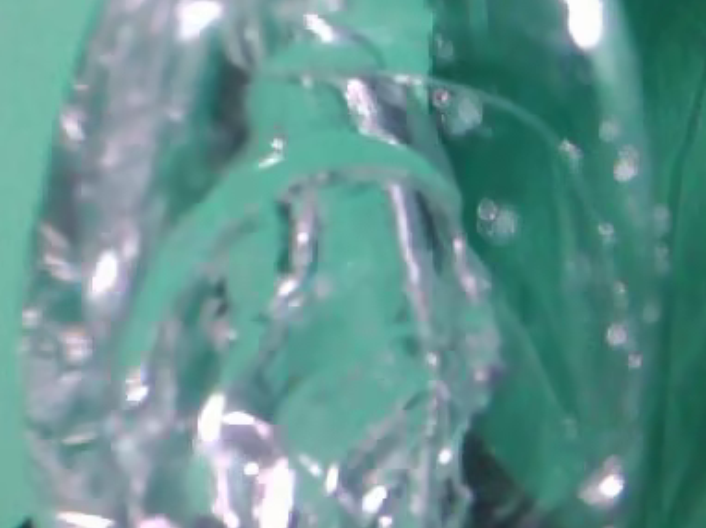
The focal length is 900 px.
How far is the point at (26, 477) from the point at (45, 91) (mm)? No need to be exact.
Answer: 94mm
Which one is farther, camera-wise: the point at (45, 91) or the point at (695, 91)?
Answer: the point at (695, 91)
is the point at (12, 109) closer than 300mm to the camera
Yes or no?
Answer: yes
